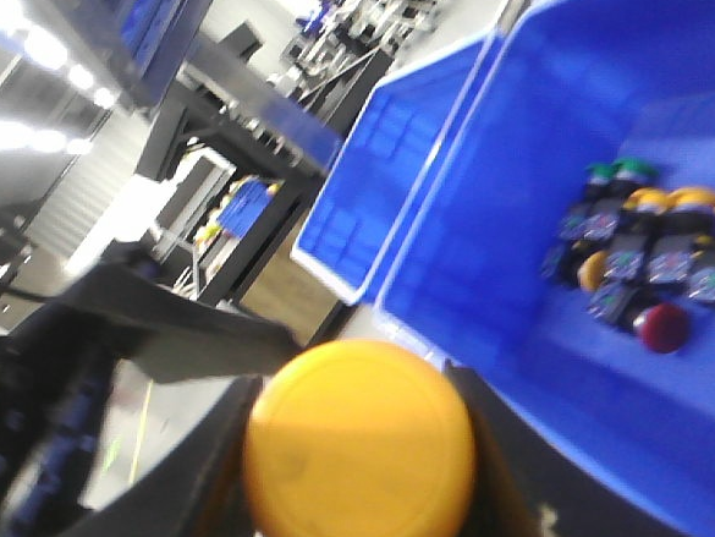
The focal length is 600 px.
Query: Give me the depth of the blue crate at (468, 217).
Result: 580 mm
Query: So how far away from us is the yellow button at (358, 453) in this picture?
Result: 97 mm
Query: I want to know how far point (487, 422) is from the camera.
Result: 92 mm
